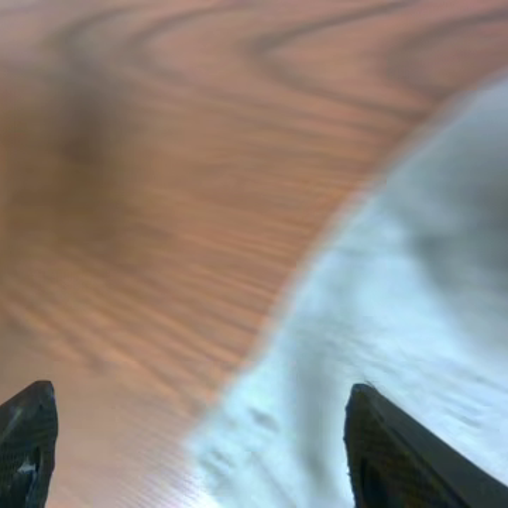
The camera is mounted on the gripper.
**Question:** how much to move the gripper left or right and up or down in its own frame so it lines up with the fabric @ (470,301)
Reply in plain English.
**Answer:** To center the fabric @ (470,301) on the tool axis, the gripper moves 13.3 cm to the right and 4.5 cm down.

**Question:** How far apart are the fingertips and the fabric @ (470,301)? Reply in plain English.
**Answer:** Straight-line range from the fingertips to the fabric @ (470,301): 18.9 cm.

